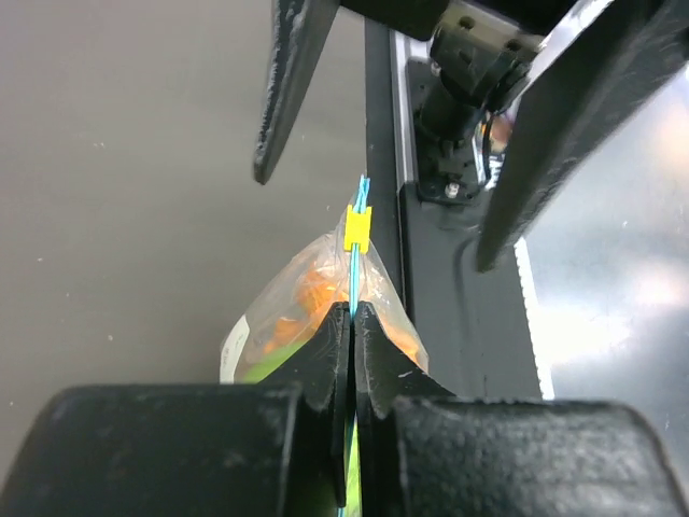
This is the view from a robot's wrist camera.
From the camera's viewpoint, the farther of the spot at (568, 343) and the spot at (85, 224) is the spot at (568, 343).
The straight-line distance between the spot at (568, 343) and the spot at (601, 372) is 3.9 cm.
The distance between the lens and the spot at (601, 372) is 39.1 cm.
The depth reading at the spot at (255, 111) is 41.5 cm.
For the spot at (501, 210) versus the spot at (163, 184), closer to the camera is the spot at (501, 210).
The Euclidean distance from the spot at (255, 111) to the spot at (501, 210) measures 34.0 cm.
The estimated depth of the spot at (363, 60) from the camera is 48.7 cm.
